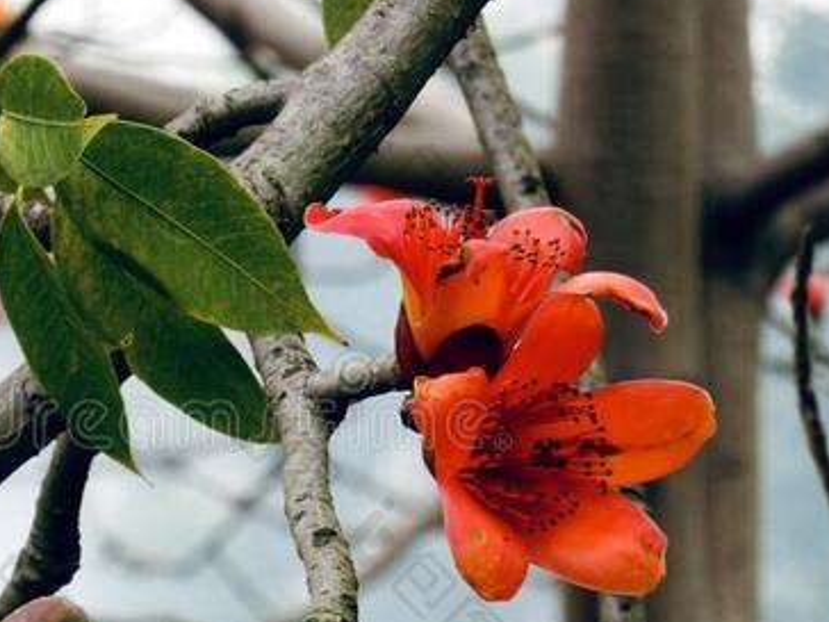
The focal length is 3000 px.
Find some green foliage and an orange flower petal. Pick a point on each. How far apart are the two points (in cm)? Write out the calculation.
Green foliage: pixel (190, 231), depth ~ 78.4 cm
Orange flower petal: pixel (616, 434), depth ~ 86.0 cm
Offset in the image plane ~ 13.2 cm
Depth offset = 86.0 - 78.4 = 7.6 cm
Distance = sqrt(offset in the image plane**2 + depth offset**2) = sqrt(13.2**2 + 7.6**2) = 15.2 cm
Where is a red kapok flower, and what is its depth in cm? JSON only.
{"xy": [474, 276], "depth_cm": 83.8}
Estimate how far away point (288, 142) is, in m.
0.855
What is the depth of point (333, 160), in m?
0.854
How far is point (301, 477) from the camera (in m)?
0.824
